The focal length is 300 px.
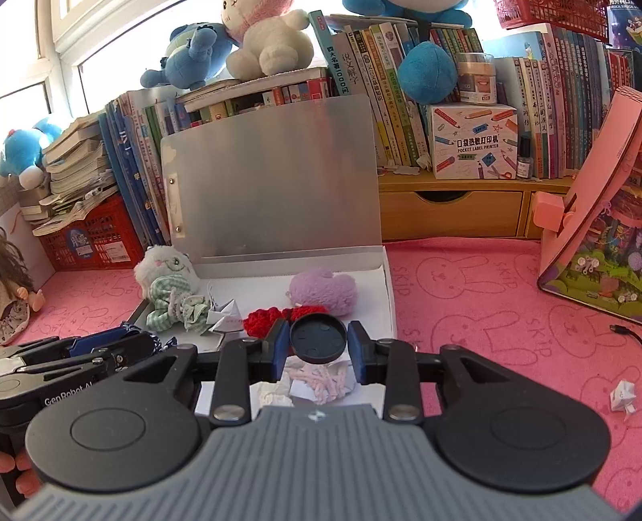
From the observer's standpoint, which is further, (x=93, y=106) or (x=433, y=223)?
(x=93, y=106)

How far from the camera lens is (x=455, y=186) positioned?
34.7cm

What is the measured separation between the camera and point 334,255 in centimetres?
36.3

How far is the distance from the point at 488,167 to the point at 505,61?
153 mm

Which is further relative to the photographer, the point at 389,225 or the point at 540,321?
the point at 389,225

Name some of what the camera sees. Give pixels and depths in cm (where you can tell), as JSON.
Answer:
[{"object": "pink box", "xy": [594, 208]}, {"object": "cable", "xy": [626, 330]}, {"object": "wooden drawer shelf", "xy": [452, 212], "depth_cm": 36.4}]

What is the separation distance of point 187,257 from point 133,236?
6.52 inches

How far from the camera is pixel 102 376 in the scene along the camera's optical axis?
12.6cm

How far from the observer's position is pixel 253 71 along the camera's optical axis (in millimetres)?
360

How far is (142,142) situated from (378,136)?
356 millimetres

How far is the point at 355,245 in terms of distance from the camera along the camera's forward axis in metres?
0.366

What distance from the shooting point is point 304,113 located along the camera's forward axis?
13.09 inches

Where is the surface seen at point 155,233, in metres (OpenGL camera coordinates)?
(-0.280, 0.037, -0.465)

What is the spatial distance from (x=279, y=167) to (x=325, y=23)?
20.7 centimetres

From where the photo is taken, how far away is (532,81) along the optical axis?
10.15 inches

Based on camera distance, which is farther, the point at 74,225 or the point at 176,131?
the point at 74,225

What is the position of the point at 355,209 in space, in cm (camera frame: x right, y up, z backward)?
(4.6, 5.4, -35.6)

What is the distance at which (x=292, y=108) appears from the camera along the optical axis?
33.4cm
